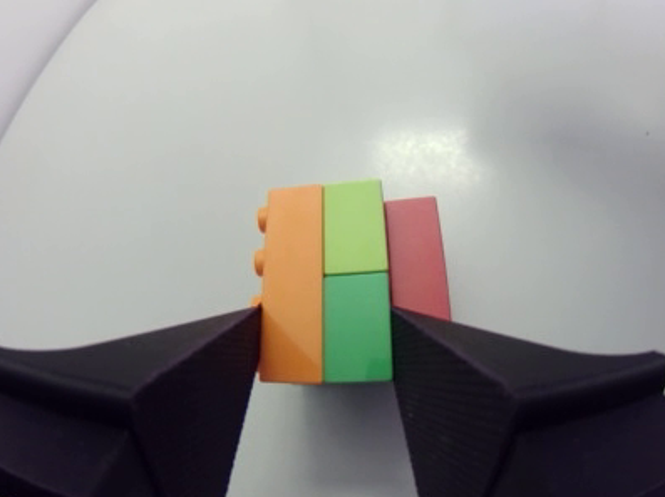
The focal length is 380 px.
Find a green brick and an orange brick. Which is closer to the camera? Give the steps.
Green brick: pixel (359, 362), depth ~ 9.4 cm
Orange brick: pixel (292, 218), depth ~ 11.4 cm
Comparison: 9.4 < 11.4
Closer to the camera: green brick
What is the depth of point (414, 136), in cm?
19.9
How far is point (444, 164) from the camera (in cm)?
18.7
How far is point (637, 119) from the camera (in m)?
0.162
